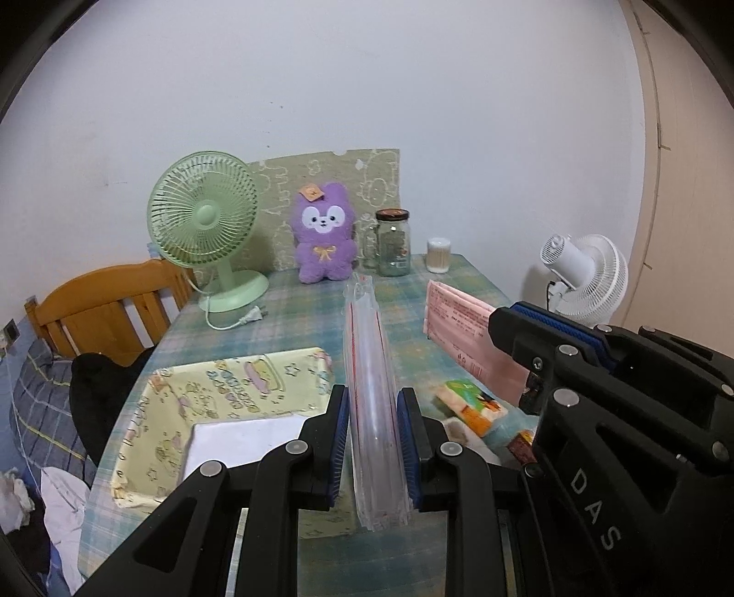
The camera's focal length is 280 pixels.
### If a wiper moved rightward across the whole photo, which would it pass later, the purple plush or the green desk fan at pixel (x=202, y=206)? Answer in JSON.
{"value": "the purple plush"}

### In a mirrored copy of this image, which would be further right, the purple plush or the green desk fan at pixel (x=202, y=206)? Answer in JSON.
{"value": "the green desk fan"}

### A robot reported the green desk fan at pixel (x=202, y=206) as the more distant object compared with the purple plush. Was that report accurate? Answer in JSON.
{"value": "no"}

